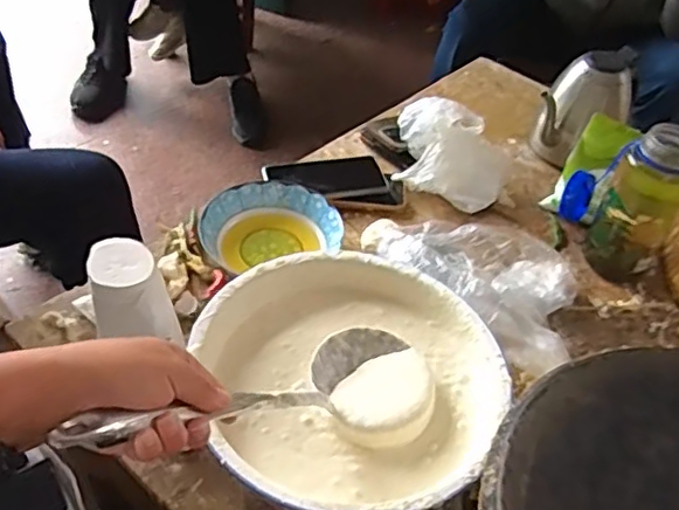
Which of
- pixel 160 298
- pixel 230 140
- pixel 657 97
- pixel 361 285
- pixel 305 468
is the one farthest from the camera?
pixel 230 140

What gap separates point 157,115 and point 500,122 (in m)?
1.04

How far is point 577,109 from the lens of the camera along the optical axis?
100.7cm

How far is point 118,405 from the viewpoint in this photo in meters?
0.41

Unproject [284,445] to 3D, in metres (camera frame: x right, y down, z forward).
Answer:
(-0.049, 0.169, 0.615)

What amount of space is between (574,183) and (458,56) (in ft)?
2.09

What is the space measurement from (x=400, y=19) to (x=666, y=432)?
2.01 m

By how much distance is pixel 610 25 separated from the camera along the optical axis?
1.41m

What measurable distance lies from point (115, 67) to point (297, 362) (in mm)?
1361

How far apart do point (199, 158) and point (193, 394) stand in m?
1.33

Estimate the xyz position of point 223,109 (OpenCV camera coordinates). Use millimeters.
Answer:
(-306, -384, 1832)

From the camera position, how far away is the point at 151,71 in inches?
75.38

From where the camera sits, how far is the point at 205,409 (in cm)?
46.2

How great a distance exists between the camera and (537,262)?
83.2 cm

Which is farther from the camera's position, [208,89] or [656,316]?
[208,89]

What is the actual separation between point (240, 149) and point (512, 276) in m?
1.06

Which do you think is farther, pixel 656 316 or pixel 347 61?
pixel 347 61

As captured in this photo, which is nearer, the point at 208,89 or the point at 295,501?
the point at 295,501

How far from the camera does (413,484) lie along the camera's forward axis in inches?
23.37

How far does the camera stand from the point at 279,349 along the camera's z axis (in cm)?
68.4

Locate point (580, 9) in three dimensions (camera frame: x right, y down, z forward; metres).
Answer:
(0.503, -0.512, 1.450)

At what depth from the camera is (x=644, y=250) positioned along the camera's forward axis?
86.0 centimetres

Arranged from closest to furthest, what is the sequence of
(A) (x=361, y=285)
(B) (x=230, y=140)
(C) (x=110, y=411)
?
(C) (x=110, y=411)
(A) (x=361, y=285)
(B) (x=230, y=140)
